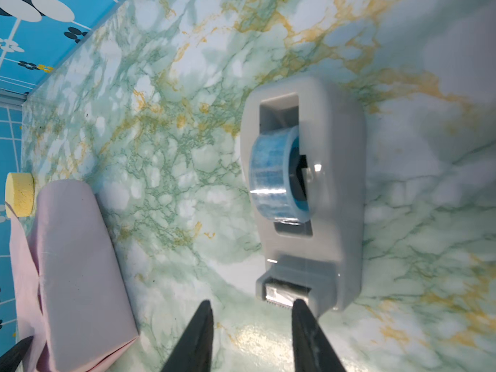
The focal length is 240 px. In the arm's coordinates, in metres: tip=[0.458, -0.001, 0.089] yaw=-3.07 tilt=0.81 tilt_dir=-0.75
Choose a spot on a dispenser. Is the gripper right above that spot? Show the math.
Dispenser: at (338, 144)
Spot straight below the gripper: (289, 284)
Gap right in the picture ≈ 0.028 m
Gap up in the picture ≈ 0.065 m
Picture right, in the arm's axes = (cos(yaw), sin(yaw)) = (cos(-3.07), sin(-3.07)) = (-0.997, -0.072)
Picture up, in the arm's axes = (-sin(yaw), cos(yaw)) = (0.072, -0.997)
Move = gap right × picture right + gap up × picture up = 0.028 × (-0.997, -0.072) + 0.065 × (0.072, -0.997) = (-0.023, -0.067) m
Goal = tip + move = (0.458, -0.001) + (-0.023, -0.067) = (0.435, -0.068) m
Length of the move = √((-0.023)² + (-0.067)²) = 0.071 m
Lined up (within 0.02 m)? 0.071 ≥ 0.02, so no
